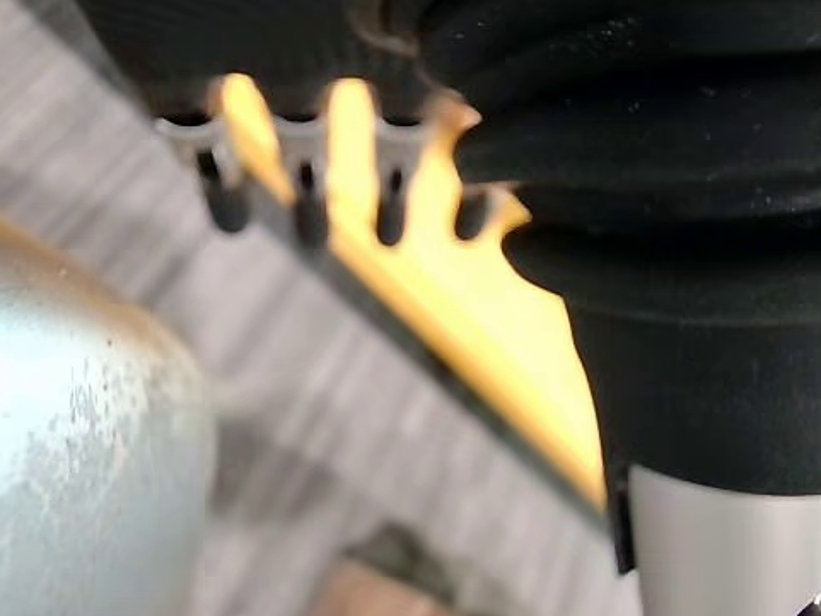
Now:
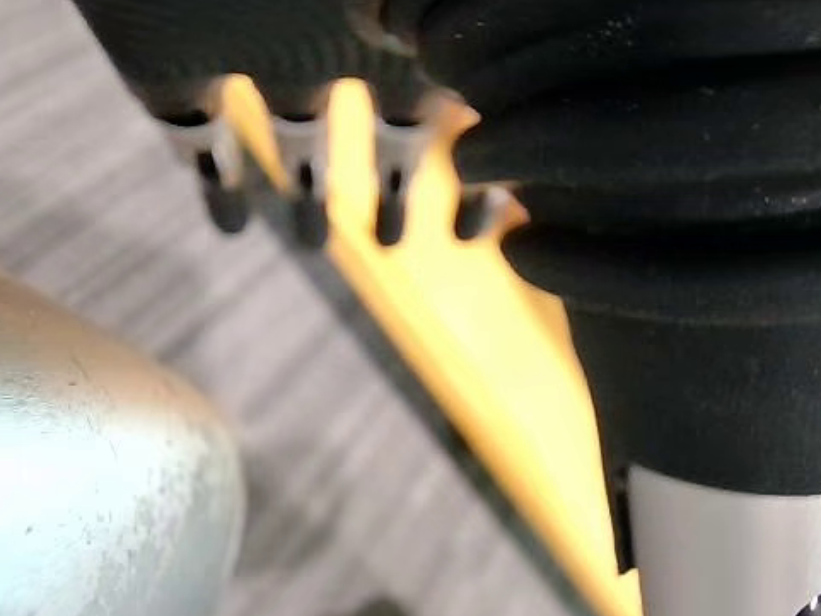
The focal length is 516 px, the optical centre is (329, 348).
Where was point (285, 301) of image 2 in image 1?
[246, 250]
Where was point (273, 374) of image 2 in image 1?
[246, 327]
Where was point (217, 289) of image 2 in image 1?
[172, 248]
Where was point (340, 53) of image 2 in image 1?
on the gripper
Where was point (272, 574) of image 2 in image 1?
[278, 520]
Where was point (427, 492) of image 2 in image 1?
[418, 420]
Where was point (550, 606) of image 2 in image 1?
[552, 505]
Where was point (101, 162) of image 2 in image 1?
[19, 130]
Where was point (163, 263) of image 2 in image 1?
[108, 230]
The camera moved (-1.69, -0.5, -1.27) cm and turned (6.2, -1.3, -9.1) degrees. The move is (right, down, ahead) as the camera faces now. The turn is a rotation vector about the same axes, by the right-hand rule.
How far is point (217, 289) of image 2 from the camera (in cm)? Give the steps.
Match in image 1: (172, 248)
Lens distortion: small
Without the rotation = (172, 248) rotated by (-6.2, 1.3, 9.1) degrees = (200, 283)
Shift in x = 200 - 217 = -17 px
Pixels from centre = 200 - 329 = -129 px
Depth = (focal length * move right - pixels from centre * move ahead) / shift = (516 * (-1.69) - (-129) * (-1.27)) / (-17) = (-872.04 - 163.83) / (-17) = -1035.87 / (-17) = 60.9 cm
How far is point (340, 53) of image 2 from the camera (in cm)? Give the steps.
Match in image 1: it moves with the camera, so can't triangulate
Depth by eye ≈ 8.2 cm
